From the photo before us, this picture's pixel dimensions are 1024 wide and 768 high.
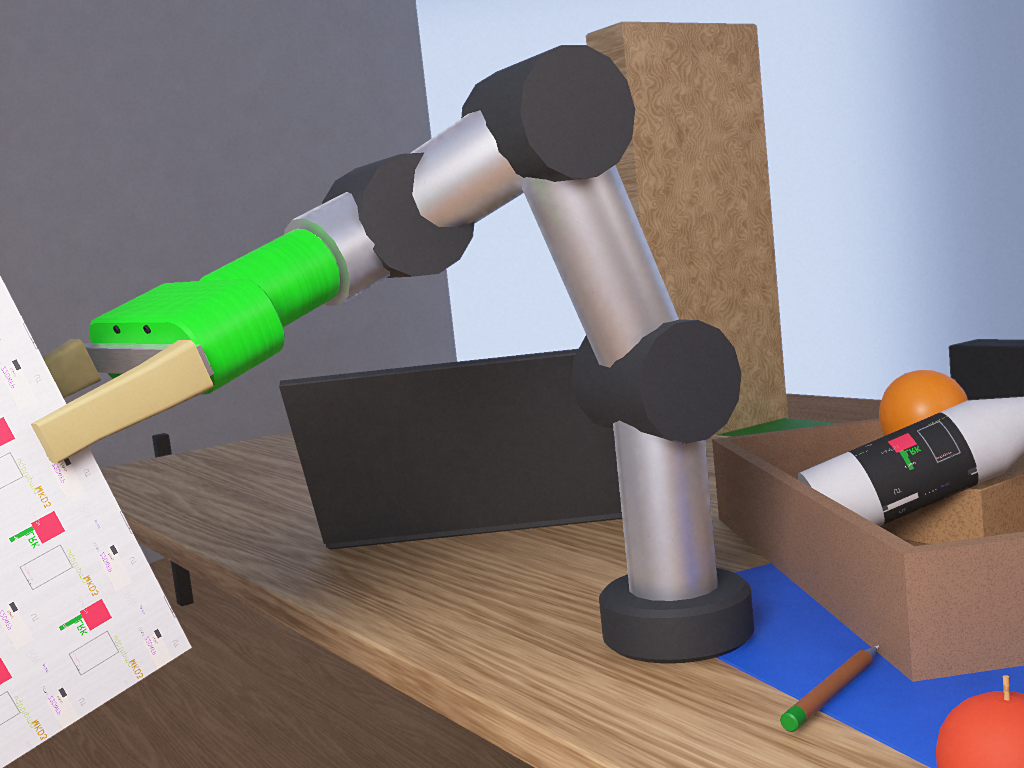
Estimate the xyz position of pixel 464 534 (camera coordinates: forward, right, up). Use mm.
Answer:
(1094, -46, -144)

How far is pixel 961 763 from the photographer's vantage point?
1.571 feet

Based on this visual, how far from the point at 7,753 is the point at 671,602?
388mm

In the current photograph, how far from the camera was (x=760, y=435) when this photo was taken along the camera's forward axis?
1029 mm

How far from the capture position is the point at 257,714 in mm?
2824

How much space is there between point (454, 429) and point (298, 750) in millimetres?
1815

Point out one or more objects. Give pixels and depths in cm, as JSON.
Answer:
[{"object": "pen", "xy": [827, 689], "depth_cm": 63.1}]

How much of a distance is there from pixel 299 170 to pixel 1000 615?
16.065 ft

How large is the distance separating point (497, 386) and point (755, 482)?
233mm

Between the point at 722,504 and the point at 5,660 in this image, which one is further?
the point at 722,504

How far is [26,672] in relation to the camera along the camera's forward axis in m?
0.55

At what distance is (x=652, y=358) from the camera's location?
27.07 inches

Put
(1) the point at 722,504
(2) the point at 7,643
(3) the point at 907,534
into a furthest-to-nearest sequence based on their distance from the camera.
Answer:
(1) the point at 722,504
(3) the point at 907,534
(2) the point at 7,643

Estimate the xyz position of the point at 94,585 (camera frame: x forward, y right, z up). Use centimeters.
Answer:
(55.9, -20.5, -9.9)

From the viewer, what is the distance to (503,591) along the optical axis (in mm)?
907

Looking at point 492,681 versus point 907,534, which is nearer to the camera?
point 492,681

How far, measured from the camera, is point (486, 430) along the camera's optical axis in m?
1.02

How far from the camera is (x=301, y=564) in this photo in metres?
1.05
